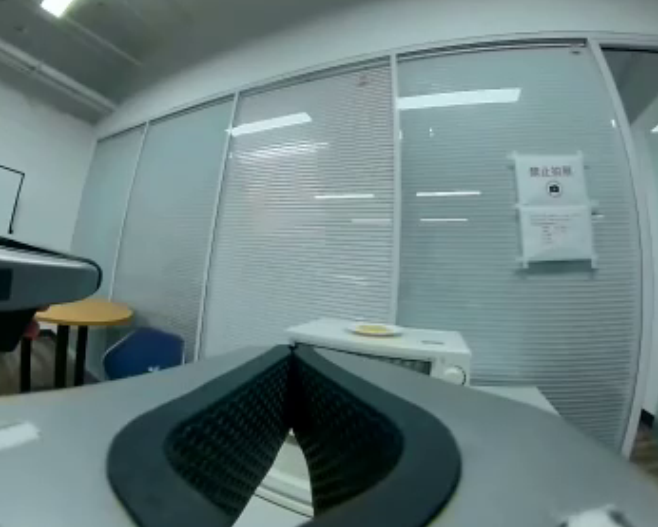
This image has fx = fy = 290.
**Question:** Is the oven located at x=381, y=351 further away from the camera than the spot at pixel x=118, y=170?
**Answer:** no

